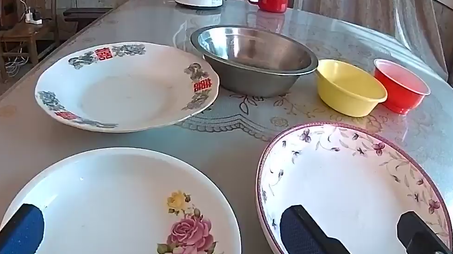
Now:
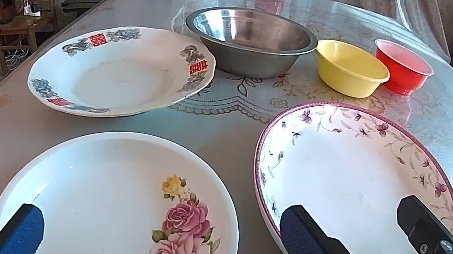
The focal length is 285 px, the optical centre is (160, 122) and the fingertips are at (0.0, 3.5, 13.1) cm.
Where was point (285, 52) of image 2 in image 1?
[286, 72]
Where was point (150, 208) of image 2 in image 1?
[155, 222]
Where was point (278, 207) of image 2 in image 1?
[278, 221]
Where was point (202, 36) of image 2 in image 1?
[206, 54]
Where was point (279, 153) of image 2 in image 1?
[279, 171]
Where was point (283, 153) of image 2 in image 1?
[283, 171]
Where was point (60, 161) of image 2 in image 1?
[68, 174]
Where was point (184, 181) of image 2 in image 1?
[188, 197]
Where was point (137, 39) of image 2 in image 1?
[142, 55]
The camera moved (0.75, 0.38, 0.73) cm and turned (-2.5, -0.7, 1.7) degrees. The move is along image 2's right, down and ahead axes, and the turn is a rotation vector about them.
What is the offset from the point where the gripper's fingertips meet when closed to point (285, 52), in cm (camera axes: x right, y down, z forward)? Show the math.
Same point in image 1: (286, 72)
Lens distortion: too large to triangulate
Depth ≈ 27.7 cm
Right of the camera ≈ 13.3 cm
Down from the camera ≈ -7.5 cm
From the fingertips = (right, down, depth) - fingertips = (13.3, -7.5, 27.7) - (0.0, 3.5, 13.1) = (13.3, -11.0, 14.6) cm
Between the fingers? no
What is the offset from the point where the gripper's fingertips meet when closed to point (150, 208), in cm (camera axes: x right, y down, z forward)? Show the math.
Same point in image 1: (155, 222)
Lens distortion: small
Corrected for the turn = (155, 222) rotated by (2.5, 0.7, -1.7) degrees = (161, 208)
Parallax in x = 161 - 150 = 11 px
Pixels from centre = 161 - 160 = 1 px
Depth = (focal length · move right - pixels from centre · move ahead) / parallax = (285 · 0.75 - 1 · 0.73) / 11 = (213.75 - 0.73) / 11 = 213.02 / 11 = 19.4 cm
Right of the camera ≈ -0.8 cm
Down from the camera ≈ 6.0 cm
From the fingertips = (right, down, depth) - fingertips = (-0.8, 6.0, 19.4) - (0.0, 3.5, 13.1) = (-0.8, 2.5, 6.3) cm
Between the fingers? no
